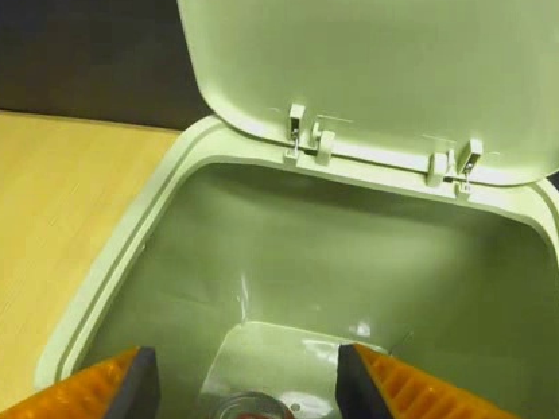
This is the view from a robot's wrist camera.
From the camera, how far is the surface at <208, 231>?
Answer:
0.270 m
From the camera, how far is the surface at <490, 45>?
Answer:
0.142 m
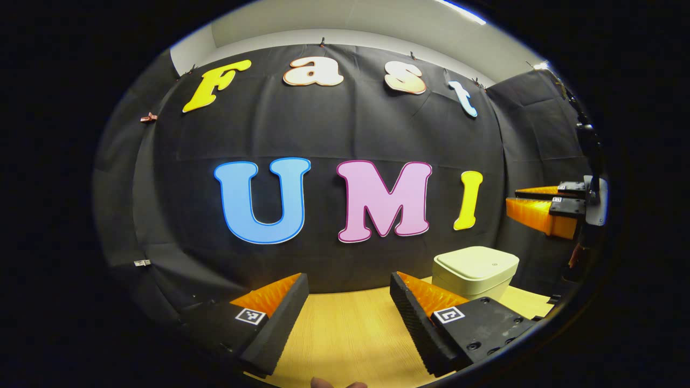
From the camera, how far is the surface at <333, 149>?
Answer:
0.541 m
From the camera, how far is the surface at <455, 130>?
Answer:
0.644 m
